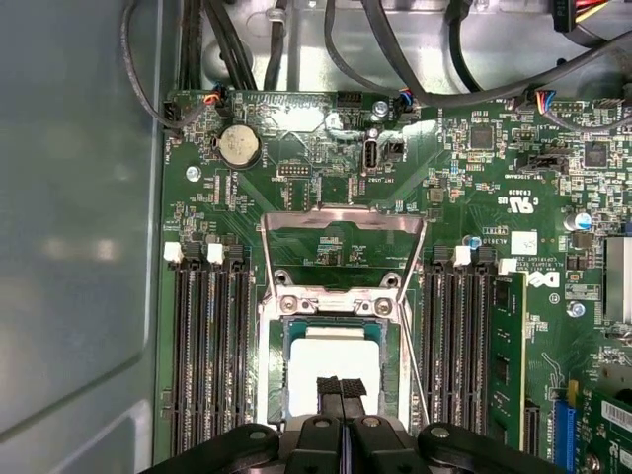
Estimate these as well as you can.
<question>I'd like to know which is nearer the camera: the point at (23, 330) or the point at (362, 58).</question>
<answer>the point at (23, 330)</answer>
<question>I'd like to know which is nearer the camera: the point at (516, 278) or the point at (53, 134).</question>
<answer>the point at (53, 134)</answer>
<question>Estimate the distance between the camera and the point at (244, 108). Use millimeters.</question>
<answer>200 mm</answer>
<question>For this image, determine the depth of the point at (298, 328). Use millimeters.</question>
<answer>191 mm</answer>
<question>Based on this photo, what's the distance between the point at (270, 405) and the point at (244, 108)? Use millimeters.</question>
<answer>151 mm</answer>
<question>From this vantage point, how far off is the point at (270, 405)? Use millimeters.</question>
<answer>194 mm</answer>
